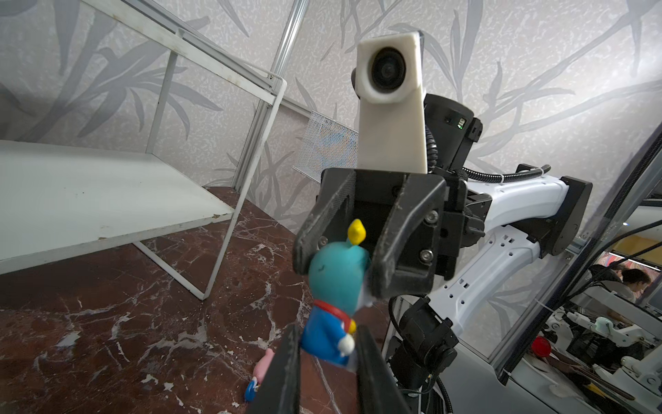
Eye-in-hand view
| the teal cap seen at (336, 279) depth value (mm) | 86 |
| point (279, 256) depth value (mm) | 631 |
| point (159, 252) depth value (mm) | 443 |
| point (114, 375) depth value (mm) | 262 |
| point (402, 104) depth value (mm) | 140 |
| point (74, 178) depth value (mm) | 254 |
